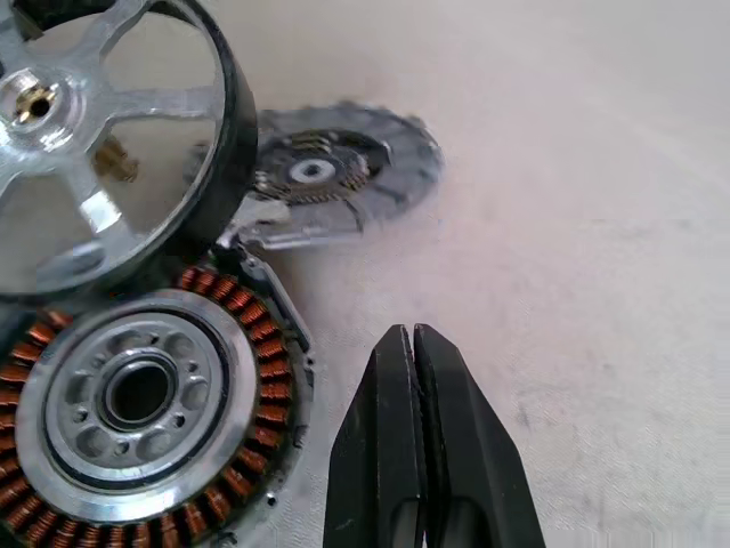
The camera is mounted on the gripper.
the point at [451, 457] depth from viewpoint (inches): 2.5
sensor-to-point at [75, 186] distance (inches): 4.8
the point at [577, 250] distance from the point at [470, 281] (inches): 1.9
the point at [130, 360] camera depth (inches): 4.9
